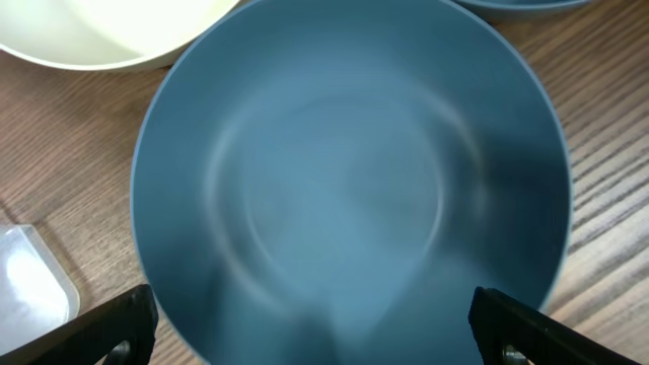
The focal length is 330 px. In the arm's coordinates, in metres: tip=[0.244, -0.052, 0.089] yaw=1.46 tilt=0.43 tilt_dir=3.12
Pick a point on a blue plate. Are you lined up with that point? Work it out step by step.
Blue plate: pixel (350, 184)
Spot straight below the gripper: (328, 240)
Error right in the picture ~ 0.011 m
Error up in the picture ~ 0.033 m
Picture right, in the arm's axes = (cos(yaw), sin(yaw)) = (cos(1.46), sin(1.46)) = (0.111, 0.994)
Picture up, in the arm's axes = (-sin(yaw), cos(yaw)) = (-0.994, 0.111)
Move = error right * picture right + error up * picture up = 0.011 * (0.111, 0.994) + 0.033 * (-0.994, 0.111) = (-0.032, 0.015) m
Goal = tip + move = (0.244, -0.052) + (-0.032, 0.015) = (0.212, -0.037) m
Distance to move = sqrt((-0.032)**2 + 0.015**2) = 0.035 m
Lined up (within 0.02 m)? 0.035 >= 0.02, so no
